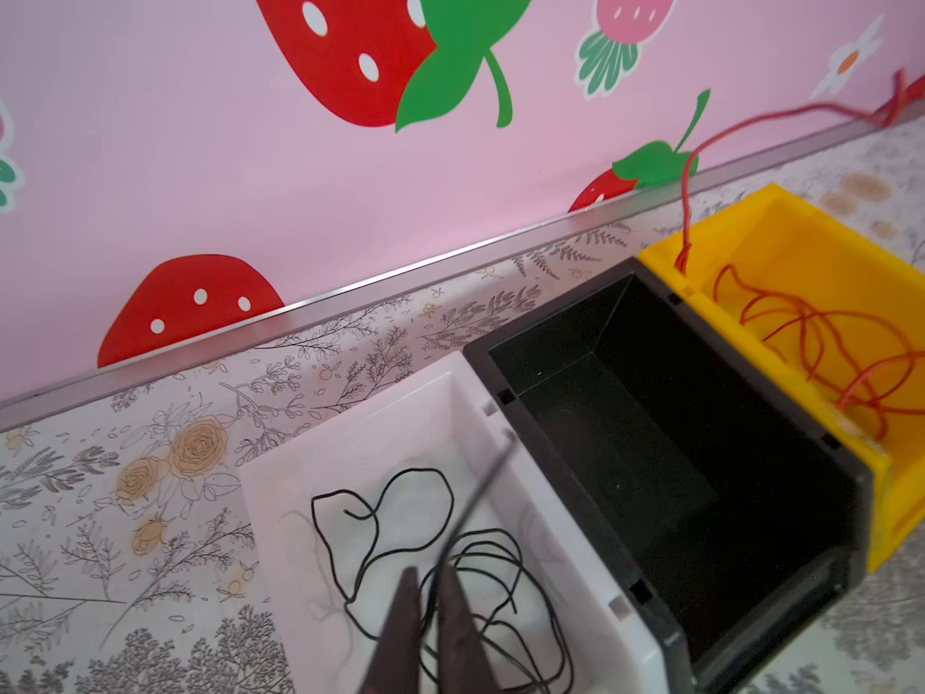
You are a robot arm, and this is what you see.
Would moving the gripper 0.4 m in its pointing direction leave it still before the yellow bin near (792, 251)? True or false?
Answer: false
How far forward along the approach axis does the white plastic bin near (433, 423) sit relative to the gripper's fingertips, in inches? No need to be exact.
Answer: Around 5 in to go.
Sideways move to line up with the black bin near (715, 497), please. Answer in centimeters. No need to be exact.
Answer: 17 cm right, roughly.
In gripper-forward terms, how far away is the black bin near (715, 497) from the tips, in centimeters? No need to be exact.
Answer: Estimated 11 cm.
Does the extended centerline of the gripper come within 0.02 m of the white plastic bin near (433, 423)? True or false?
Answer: false
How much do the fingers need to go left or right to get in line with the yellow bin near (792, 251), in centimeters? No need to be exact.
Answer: I'd say 24 cm right.
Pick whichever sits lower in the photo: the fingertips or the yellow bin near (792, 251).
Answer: In the photo, the fingertips appear lower than the yellow bin near (792, 251).
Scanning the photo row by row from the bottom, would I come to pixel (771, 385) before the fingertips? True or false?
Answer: False.
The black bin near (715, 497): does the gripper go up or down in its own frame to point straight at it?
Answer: Move down.
